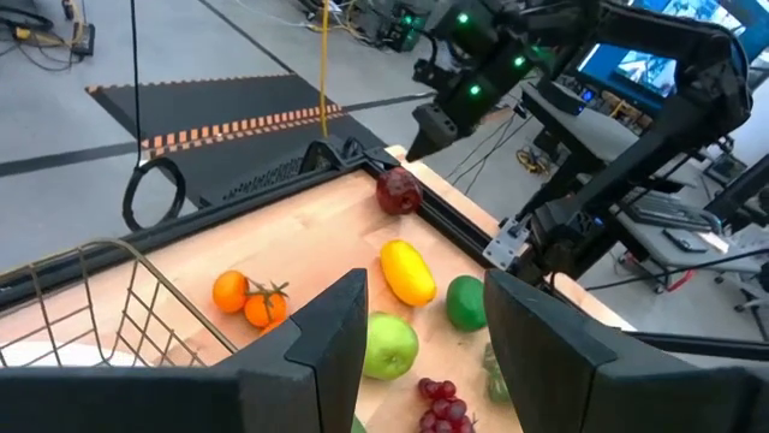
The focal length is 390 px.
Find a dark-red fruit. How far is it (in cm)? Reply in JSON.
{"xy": [399, 190], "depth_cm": 68.2}
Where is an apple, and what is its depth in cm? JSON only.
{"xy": [391, 338], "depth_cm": 41.6}
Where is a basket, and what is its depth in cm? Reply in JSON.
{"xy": [118, 320], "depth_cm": 36.7}
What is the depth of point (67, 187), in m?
1.43
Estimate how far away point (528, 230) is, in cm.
81.9
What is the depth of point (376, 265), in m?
0.58
